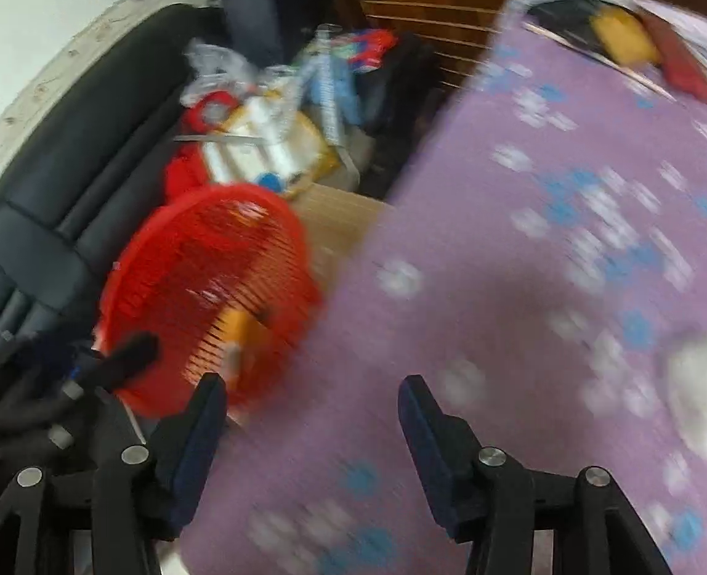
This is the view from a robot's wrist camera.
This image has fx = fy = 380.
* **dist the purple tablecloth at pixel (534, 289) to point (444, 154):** 0.138 m.
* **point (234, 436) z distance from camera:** 0.236 m.
